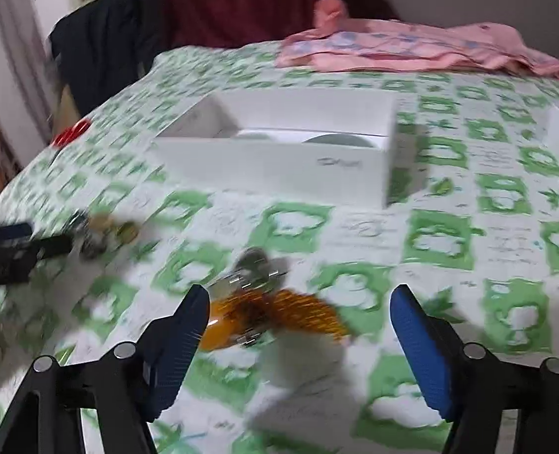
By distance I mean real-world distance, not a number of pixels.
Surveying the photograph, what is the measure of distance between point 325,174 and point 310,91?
4.06 inches

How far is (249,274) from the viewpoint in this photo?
17.0 centimetres

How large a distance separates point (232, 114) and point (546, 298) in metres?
0.31

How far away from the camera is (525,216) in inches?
6.12

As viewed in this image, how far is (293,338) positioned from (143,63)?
1.01 metres

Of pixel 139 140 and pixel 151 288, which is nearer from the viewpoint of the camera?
pixel 151 288

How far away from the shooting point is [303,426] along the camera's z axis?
0.360 feet

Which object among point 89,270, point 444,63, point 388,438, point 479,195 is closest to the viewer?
point 388,438

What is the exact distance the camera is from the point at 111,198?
0.27m

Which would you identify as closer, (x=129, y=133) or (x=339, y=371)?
(x=339, y=371)

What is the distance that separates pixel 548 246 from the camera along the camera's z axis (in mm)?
135

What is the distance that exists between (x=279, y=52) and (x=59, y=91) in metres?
0.97

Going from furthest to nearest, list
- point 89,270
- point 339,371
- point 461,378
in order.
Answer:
point 89,270
point 339,371
point 461,378

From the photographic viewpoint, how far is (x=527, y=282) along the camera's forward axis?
126 millimetres

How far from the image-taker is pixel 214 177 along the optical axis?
23.2 cm

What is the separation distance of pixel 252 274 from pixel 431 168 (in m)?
0.15

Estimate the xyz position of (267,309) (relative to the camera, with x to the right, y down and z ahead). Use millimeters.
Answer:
(-6, 38, 138)

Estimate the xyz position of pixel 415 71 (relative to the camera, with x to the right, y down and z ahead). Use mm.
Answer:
(186, -213, 350)

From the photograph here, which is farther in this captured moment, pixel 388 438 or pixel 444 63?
pixel 444 63

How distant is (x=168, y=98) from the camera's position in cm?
44.8

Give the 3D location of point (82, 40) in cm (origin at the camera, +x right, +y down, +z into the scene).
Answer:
(-71.0, -63.6, 75.3)

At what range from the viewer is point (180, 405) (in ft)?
0.41

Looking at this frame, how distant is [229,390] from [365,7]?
2.657 ft
